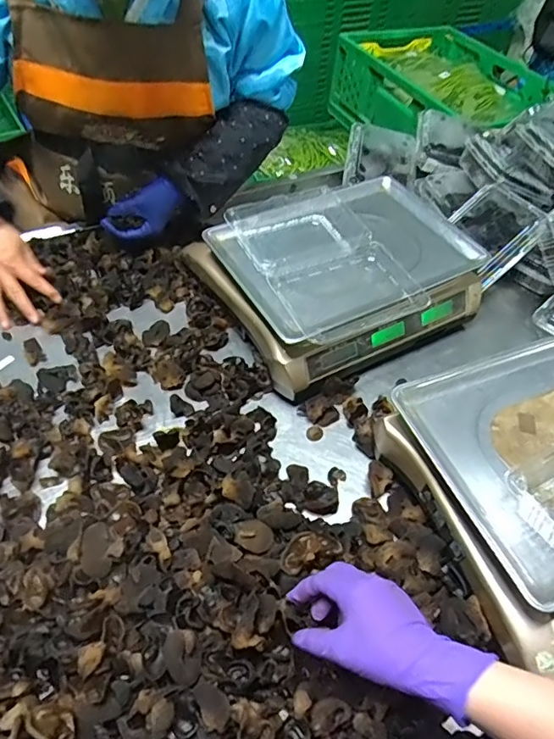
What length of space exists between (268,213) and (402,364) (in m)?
0.298

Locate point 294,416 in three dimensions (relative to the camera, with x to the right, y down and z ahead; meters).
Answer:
(0.023, 0.062, 0.698)

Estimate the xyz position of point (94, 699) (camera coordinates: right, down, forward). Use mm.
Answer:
(-147, 266, 429)

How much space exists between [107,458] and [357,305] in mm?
376

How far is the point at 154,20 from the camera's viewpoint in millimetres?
694

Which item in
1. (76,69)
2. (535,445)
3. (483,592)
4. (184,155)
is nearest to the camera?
(483,592)

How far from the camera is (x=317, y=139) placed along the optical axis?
7.063ft

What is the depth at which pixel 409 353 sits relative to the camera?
0.784 meters

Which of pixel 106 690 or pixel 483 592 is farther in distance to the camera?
pixel 483 592

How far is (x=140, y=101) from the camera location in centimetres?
73.5

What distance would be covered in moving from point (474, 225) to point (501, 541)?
0.547 m

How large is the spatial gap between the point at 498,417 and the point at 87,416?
0.488 metres

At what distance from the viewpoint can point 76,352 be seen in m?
0.738

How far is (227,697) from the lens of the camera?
43.7 cm

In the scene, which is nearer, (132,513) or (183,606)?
(183,606)

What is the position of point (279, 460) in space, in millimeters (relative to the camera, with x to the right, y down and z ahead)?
(3, 115, 673)

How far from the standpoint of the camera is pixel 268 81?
81.2cm

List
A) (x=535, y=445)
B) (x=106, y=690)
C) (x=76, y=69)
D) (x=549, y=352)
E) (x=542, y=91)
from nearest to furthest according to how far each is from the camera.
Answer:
(x=106, y=690), (x=535, y=445), (x=549, y=352), (x=76, y=69), (x=542, y=91)

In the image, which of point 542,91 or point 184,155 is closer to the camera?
point 184,155

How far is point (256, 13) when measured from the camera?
0.726m

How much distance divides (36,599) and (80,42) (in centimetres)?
66.1

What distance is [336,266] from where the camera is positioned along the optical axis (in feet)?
2.401
